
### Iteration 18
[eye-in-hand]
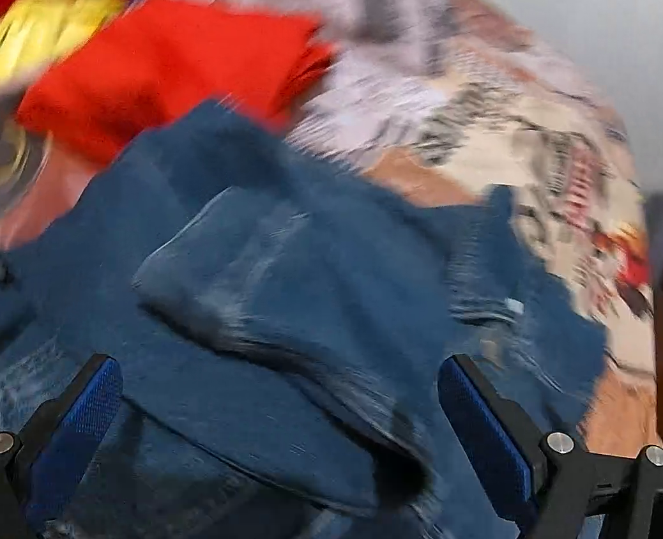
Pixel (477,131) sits 37.4 cm from the camera.
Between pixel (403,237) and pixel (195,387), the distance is 16.7 cm.

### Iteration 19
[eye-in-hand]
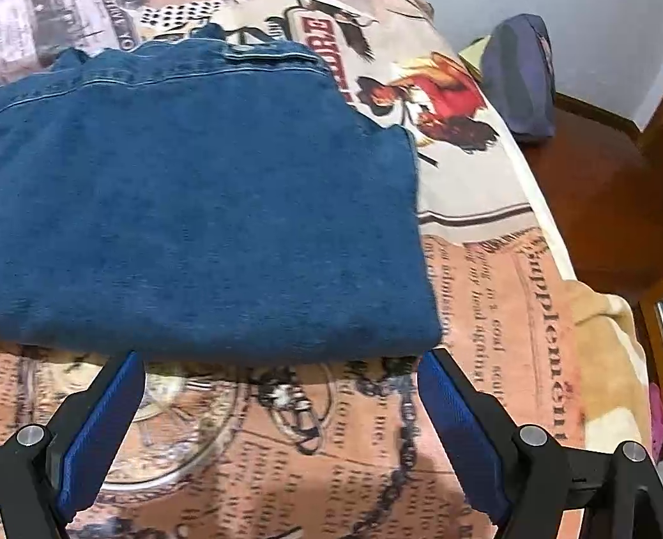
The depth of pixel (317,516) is 16.2 cm.
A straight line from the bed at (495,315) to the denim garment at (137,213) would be 22.6 cm long.
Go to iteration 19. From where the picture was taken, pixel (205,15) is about 41.9 cm away.
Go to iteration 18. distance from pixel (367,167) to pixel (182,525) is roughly 28.1 cm
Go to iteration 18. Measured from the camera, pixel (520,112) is 46.8 cm away.
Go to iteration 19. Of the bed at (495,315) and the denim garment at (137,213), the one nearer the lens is the denim garment.
